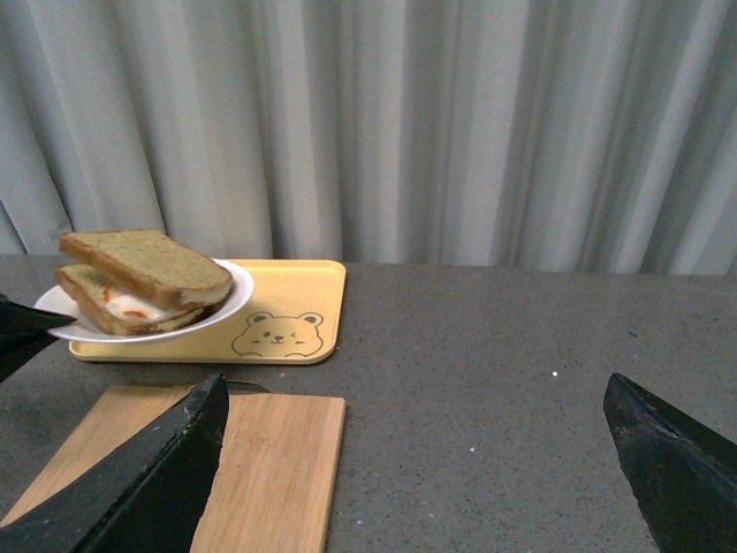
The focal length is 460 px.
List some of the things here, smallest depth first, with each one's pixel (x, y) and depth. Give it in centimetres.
- wooden cutting board: [274, 479], 36.2 cm
- sandwich: [143, 281], 40.0 cm
- yellow bear tray: [291, 316], 58.8 cm
- gray curtain: [547, 135], 64.7 cm

